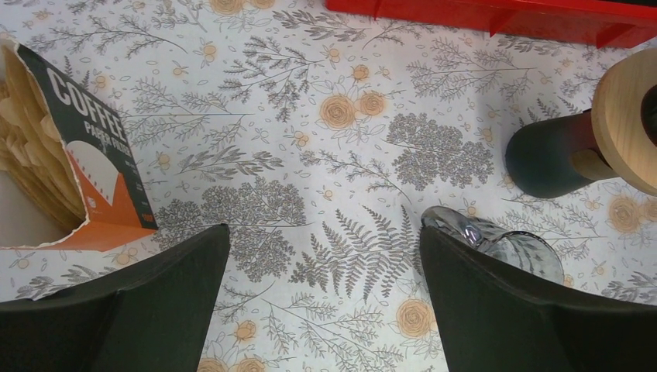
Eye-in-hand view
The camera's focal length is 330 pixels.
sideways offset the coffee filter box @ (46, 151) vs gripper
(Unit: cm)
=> The lateral shift required before the jaws line up with the coffee filter box @ (46, 151) is 19.7 centimetres left.
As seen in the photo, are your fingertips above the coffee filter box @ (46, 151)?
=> No.
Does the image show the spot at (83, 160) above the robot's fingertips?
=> Yes.
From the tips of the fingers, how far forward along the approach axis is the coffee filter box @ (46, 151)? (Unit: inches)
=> Counting only the direction the gripper points, the coffee filter box @ (46, 151) is ahead of the jaw tips by 3.4 inches.
